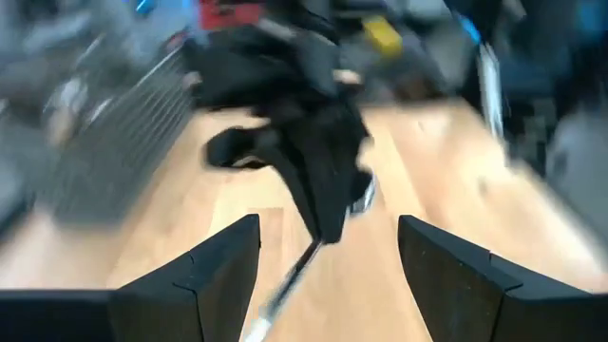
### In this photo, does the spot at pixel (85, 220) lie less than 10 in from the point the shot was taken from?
no

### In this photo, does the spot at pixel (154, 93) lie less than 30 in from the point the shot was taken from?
yes

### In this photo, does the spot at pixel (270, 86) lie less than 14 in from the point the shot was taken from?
yes

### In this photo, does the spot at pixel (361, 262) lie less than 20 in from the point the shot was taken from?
yes

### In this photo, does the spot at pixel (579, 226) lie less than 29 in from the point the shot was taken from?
yes

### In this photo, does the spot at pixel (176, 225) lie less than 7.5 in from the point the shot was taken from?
no

